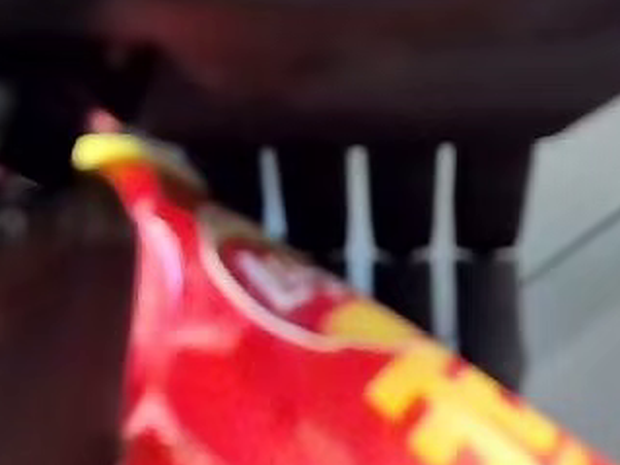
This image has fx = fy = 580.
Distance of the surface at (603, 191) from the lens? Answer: 29.8 centimeters
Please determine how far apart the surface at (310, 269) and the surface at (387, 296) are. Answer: 2.3 centimeters
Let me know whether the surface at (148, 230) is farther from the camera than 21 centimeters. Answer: no
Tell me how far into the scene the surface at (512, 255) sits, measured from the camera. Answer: 10.6 centimeters
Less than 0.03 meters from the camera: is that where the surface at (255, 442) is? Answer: no
